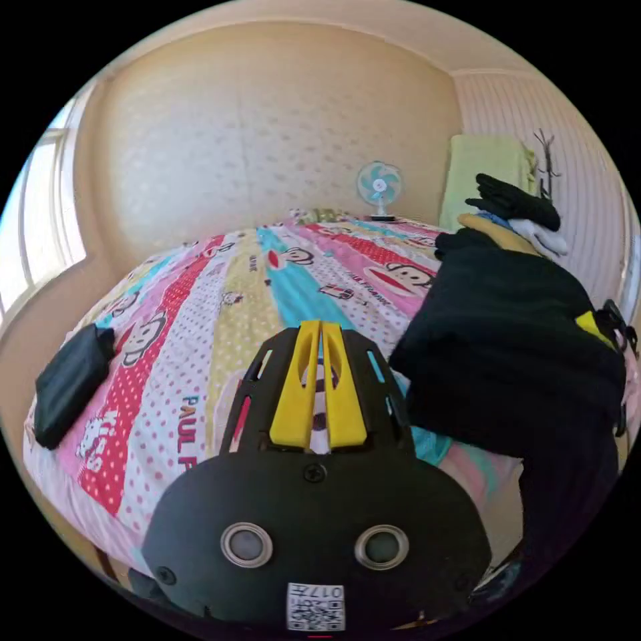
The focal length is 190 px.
Judging from the image, how far is the small fan at (x=379, y=187) from the point at (x=228, y=363) (centimetres)?
Answer:
142.6 centimeters
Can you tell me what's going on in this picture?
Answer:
A black gripper with yellow fingers is held in front of a bed with a colorful cartoon-print cover, with dark clothes piled on the right and a folded dark item on the left.
In this image, is the point at (x=345, y=280) over 23 centimeters away from the camera?
Answer:
yes
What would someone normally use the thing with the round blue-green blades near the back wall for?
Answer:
Blowing air to cool people down
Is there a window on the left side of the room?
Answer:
Yes, there is.
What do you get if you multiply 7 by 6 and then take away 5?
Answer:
37
